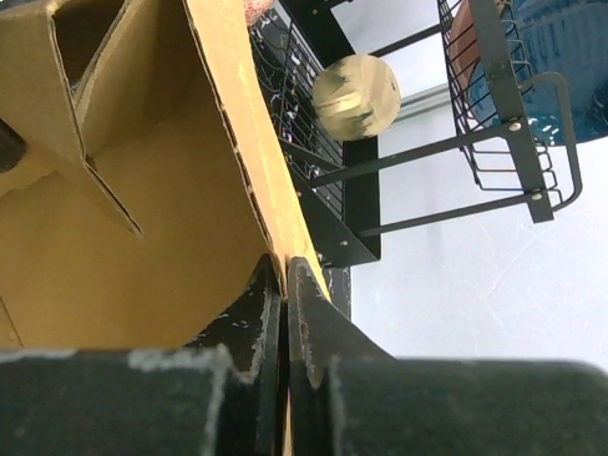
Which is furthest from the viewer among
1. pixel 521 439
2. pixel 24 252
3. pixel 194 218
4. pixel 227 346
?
pixel 24 252

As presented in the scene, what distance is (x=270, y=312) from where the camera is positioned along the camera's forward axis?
103 millimetres

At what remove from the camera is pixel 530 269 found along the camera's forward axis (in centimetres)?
59.3

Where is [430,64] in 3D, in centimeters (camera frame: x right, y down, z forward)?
(19.4, -25.2, 74.7)

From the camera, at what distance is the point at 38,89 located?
10.7 cm

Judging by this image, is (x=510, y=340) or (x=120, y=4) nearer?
(x=120, y=4)

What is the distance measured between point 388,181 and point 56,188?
0.617m

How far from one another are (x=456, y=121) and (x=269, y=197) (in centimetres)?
33.2

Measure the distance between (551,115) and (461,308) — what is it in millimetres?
274

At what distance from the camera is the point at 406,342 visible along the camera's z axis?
0.629 metres

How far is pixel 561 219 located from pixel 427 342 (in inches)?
8.66

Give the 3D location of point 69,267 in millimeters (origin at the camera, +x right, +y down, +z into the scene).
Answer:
(-96, 16, 195)

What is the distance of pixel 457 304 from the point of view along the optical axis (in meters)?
0.619

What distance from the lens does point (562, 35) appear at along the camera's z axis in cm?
40.2

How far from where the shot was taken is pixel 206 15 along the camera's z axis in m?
0.114

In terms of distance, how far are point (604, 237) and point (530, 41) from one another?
27.7 centimetres

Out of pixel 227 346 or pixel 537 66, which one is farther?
pixel 537 66

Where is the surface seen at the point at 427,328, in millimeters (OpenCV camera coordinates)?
(155, 126, 624)

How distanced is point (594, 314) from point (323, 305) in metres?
0.537

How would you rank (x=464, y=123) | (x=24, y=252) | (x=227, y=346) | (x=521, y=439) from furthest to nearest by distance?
(x=464, y=123) → (x=24, y=252) → (x=227, y=346) → (x=521, y=439)

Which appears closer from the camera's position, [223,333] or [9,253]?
[223,333]

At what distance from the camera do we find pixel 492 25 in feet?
1.116

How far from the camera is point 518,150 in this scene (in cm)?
38.0
